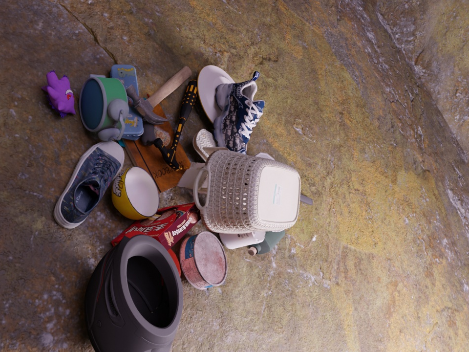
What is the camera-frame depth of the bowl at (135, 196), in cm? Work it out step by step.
Edge pixels: (135, 166), (135, 220)
Physical span parallel to the image plane ≈ 11.8 cm
Apparent span = 220 - 166 = 54 px
Focal length ≈ 450 px
Distance from the camera = focal length · physical span / apparent span = 450 · 11.8 / 54 = 98.3 cm
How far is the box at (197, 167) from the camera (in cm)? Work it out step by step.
Edge pixels: (215, 146), (191, 188)
Physical span parallel to the image plane ≈ 11.9 cm
Apparent span = √((215 - 191)² + (188 - 146)²) = 48 px
Distance from the camera = focal length · physical span / apparent span = 450 · 11.9 / 48 = 111.6 cm
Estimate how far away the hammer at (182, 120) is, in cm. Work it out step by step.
Edge pixels: (192, 80), (174, 170)
Physical span parallel to the image plane ≈ 24.4 cm
Apparent span = √((192 - 174)² + (170 - 80)²) = 92 px
Distance from the camera = focal length · physical span / apparent span = 450 · 24.4 / 92 = 119.3 cm
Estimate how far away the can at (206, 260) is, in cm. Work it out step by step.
Edge pixels: (203, 231), (203, 289)
Physical span parallel to the image plane ≈ 13.7 cm
Apparent span = 289 - 231 = 58 px
Distance from the camera = focal length · physical span / apparent span = 450 · 13.7 / 58 = 106.3 cm
